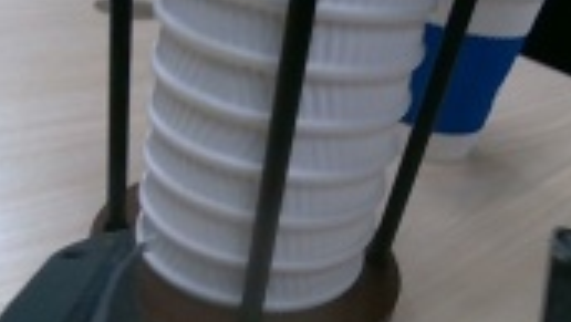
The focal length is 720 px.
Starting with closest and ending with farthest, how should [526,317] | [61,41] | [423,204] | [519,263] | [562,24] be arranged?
[526,317], [519,263], [423,204], [61,41], [562,24]

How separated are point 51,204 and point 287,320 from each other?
109 mm

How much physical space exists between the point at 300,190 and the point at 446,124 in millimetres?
174

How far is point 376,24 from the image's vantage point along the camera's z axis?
18.4 centimetres

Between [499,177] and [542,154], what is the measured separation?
52mm

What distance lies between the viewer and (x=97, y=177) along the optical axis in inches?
11.61

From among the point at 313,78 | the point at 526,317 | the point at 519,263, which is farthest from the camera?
the point at 519,263

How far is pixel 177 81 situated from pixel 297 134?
0.118ft

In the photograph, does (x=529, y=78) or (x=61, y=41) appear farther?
(x=529, y=78)

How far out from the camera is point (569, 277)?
9.2 centimetres

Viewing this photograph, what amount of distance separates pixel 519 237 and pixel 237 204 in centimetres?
16.2

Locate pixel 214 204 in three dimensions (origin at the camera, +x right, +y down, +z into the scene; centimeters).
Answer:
(-2.0, 1.2, 20.2)

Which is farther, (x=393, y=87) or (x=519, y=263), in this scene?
(x=519, y=263)

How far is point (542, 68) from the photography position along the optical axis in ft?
1.812

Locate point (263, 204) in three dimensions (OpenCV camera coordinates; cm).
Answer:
(-0.6, 1.1, 18.6)

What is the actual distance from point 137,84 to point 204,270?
0.653 feet

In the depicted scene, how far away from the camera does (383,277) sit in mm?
246

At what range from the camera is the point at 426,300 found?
0.847 ft

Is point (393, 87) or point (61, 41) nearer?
point (393, 87)

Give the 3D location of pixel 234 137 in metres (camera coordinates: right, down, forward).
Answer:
(-0.014, -0.006, 0.193)

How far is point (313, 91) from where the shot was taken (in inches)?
7.36

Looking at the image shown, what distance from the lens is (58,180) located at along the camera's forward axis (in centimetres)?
28.6

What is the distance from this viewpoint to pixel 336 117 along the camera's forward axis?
0.631 feet
